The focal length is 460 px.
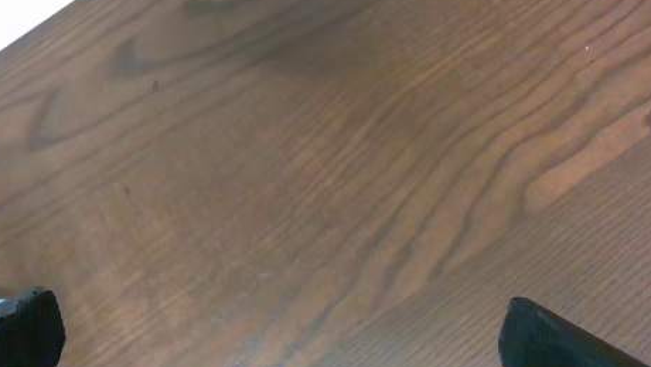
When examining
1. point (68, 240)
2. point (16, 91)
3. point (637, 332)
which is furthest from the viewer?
point (16, 91)

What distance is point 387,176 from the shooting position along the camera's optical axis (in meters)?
0.334

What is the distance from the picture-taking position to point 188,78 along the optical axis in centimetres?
35.5

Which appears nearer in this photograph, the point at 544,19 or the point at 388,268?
the point at 388,268

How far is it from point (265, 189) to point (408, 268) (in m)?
0.114

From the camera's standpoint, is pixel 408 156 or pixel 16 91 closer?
pixel 408 156

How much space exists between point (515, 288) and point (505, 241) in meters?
0.030

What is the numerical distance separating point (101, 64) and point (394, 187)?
10.13 inches

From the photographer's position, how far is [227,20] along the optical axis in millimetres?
362

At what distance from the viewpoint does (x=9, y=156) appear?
351 mm

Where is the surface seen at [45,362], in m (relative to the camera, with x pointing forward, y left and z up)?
(0.086, 0.055, -0.035)

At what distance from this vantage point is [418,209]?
329 millimetres

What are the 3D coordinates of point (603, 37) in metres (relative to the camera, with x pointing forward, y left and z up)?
(0.344, -0.197, 0.104)

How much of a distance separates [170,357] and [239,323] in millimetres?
56

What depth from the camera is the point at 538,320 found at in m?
0.088

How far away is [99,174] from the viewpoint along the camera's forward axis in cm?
34.5

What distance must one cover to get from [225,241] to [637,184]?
0.923 ft

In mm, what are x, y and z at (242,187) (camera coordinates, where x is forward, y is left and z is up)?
(337, 62, -3)

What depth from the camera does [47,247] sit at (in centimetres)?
33.7

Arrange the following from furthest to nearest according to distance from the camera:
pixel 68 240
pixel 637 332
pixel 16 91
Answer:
1. pixel 16 91
2. pixel 68 240
3. pixel 637 332

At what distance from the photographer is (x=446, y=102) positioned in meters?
0.341

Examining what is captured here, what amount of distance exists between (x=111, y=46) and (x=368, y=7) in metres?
0.214

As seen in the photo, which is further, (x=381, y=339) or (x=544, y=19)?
(x=544, y=19)
